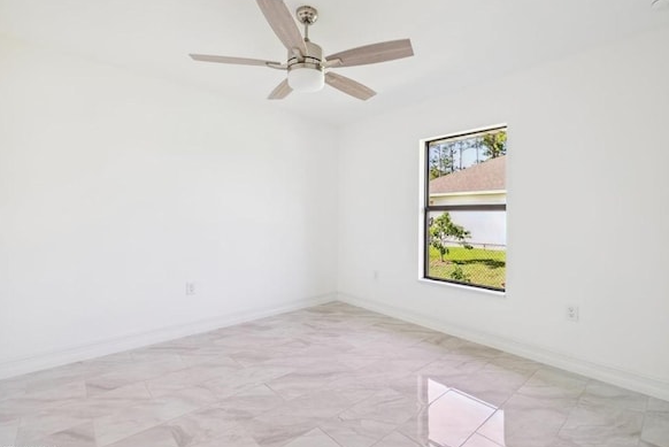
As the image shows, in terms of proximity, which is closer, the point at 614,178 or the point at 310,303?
the point at 614,178

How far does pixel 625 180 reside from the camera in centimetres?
226

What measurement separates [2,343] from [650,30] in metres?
5.12

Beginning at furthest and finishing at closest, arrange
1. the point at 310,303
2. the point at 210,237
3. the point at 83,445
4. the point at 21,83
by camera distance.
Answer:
the point at 310,303 > the point at 210,237 > the point at 21,83 > the point at 83,445

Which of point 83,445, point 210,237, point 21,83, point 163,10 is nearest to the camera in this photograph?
point 83,445

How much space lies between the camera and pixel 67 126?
277cm

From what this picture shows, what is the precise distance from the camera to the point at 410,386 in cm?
235

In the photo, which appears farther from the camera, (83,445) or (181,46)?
(181,46)

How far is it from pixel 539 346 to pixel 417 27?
8.84 ft

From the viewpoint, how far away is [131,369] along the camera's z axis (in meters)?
2.67

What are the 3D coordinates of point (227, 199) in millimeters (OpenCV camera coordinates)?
(-1187, -271, 3698)

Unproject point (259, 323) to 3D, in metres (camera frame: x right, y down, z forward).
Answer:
(-0.85, 1.14, 3.78)

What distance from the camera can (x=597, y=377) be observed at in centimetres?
238

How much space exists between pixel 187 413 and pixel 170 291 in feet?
4.99

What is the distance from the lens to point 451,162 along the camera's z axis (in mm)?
3560

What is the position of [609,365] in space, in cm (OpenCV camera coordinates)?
(202, 104, 233)

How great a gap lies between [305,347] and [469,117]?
9.01 ft

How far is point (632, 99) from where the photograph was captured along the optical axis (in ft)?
7.31

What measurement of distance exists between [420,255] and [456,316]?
0.77m

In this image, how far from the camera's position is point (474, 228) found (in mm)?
3333

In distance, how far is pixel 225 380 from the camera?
97.5 inches

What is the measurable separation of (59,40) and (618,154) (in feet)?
13.9

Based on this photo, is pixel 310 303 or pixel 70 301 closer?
pixel 70 301
